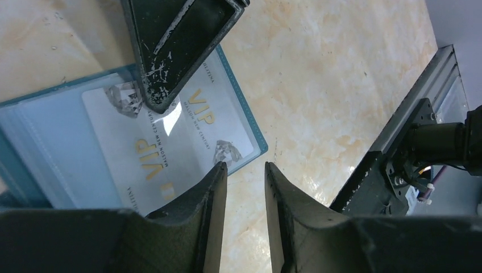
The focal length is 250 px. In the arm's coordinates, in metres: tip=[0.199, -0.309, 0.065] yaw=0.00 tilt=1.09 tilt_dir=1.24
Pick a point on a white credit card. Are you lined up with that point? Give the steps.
White credit card: pixel (163, 149)
Spot straight below the gripper: (210, 168)
Error right in the image: about -0.038 m
Error up in the image: about 0.013 m
Image right, in the arm's axes = (cos(yaw), sin(yaw)) = (cos(0.00), sin(0.00)) = (1.000, 0.000)
Image up, in the arm's axes = (-sin(yaw), cos(yaw)) = (0.000, 1.000)
Move = error right * image right + error up * image up = -0.038 * (1.000, 0.000) + 0.013 * (0.000, 1.000) = (-0.038, 0.013) m
New position = tip + move = (0.199, -0.309) + (-0.038, 0.013) = (0.161, -0.296) m
Distance to move = sqrt((-0.038)^2 + 0.013^2) = 0.040 m
Lined up (within 0.02 m)? 0.040 >= 0.02, so no
